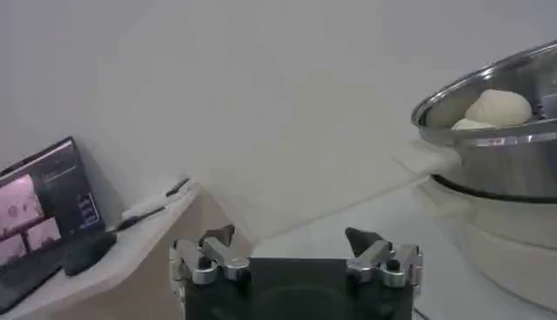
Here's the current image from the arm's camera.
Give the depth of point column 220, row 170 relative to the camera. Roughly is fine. 28 inches, roughly.
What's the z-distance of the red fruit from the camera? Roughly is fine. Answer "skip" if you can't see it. skip
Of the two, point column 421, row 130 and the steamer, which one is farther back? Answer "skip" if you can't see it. Point column 421, row 130, it's more distant.
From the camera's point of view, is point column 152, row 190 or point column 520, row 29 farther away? point column 152, row 190
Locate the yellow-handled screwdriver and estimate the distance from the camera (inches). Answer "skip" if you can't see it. skip
